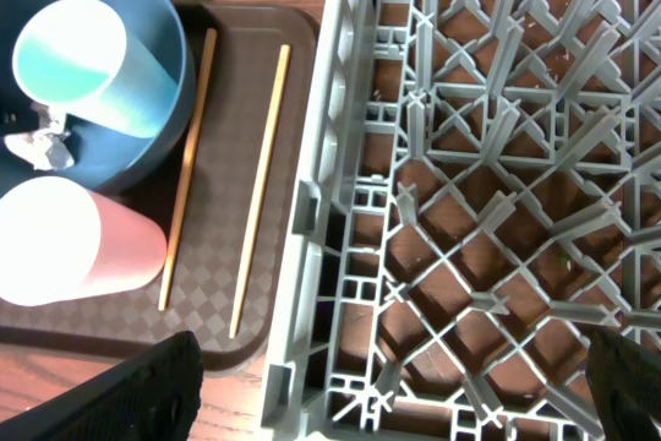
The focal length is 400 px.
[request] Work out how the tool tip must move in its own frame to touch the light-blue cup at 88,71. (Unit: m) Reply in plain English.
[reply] Estimate: 0.220 meters to the left, 0.049 meters up and 0.234 meters forward.
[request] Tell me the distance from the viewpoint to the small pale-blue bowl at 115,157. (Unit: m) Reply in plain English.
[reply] About 0.330 meters.
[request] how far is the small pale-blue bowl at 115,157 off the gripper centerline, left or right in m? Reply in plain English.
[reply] I'd say 0.228 meters to the left.
